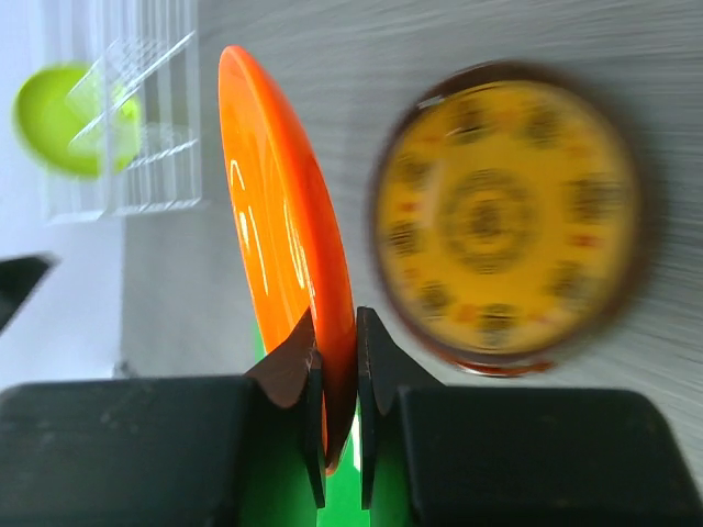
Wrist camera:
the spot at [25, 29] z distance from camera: 58 centimeters
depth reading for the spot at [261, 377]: 8 centimeters
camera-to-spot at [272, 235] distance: 19 centimeters
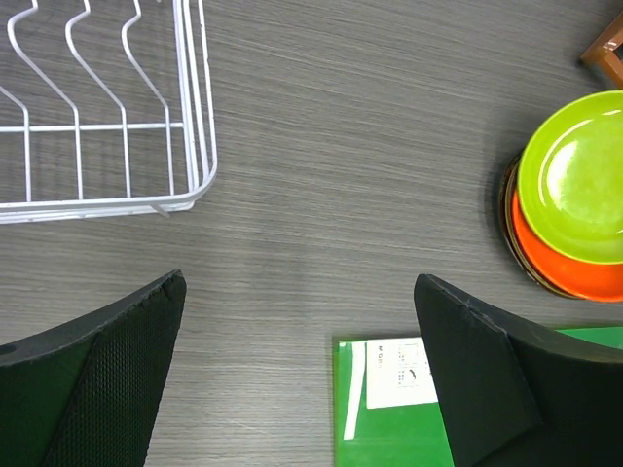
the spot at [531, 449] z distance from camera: 8 centimeters
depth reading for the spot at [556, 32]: 42 centimeters
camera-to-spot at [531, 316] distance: 35 centimeters
